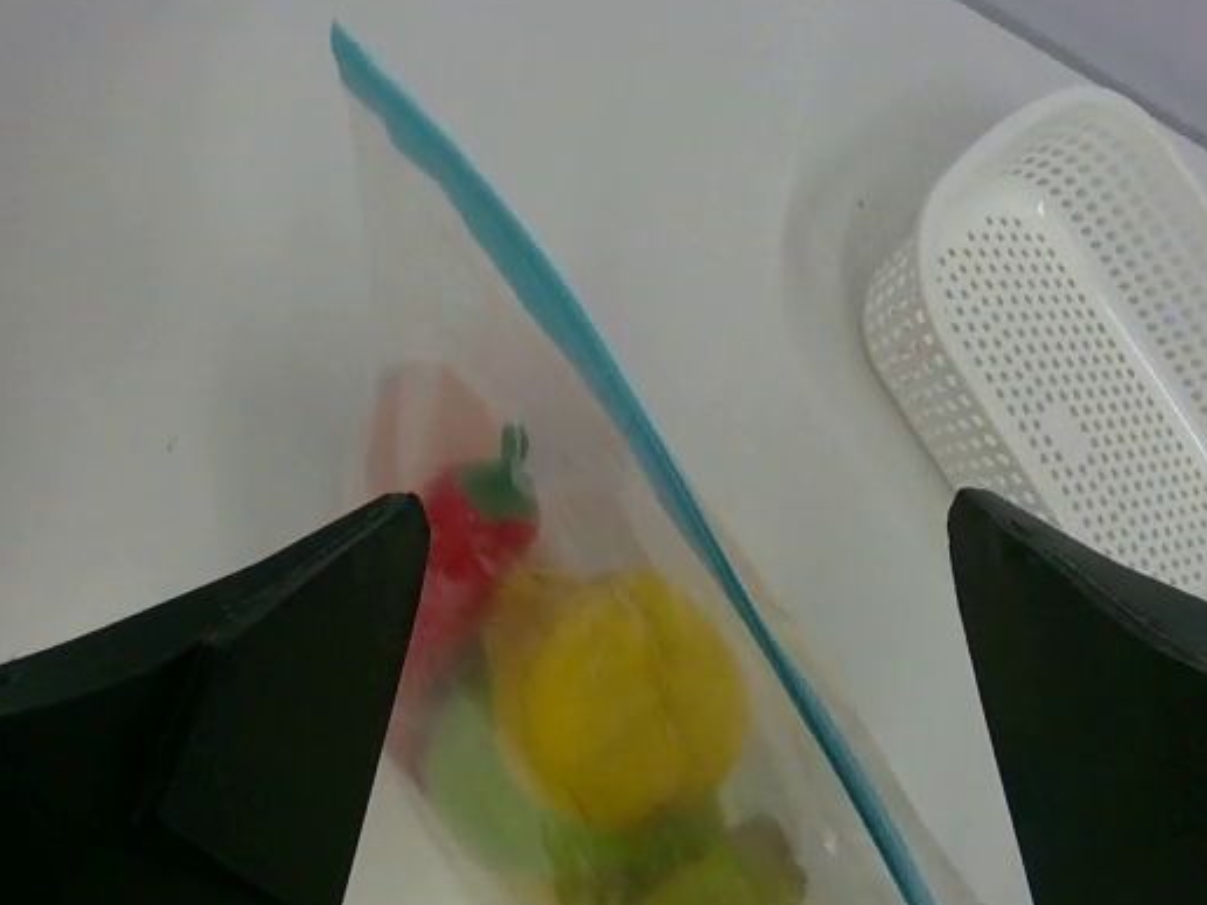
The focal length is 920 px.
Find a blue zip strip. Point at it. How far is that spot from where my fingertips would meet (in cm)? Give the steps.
Where the fingertips would meet: at (684, 517), depth ≈ 14.9 cm
Blue zip strip: at (415, 134), depth ≈ 42.8 cm
Forward = object depth - fingertip depth = 42.8 - 14.9 = 27.9 cm
Right of the fingertips ≈ -12.5 cm
Down from the fingertips ≈ -14.4 cm
Distance = √(forward² + right² + down²) = √(27.9² + (-12.5)² + (-14.4)²) = 33.8 cm
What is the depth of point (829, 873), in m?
0.429
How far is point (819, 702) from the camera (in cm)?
44.9
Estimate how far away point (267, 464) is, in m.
0.369
